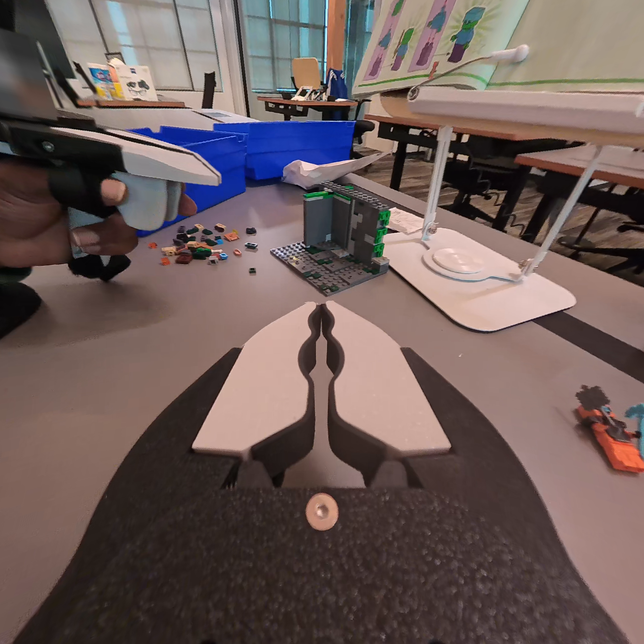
sensor-to-pixel (209, 328) distance:
0.251 m
pixel (384, 376)–pixel (534, 414) distance:
0.180 m
range to pixel (534, 414):
0.194 m
distance camera to pixel (273, 163):
0.597 m
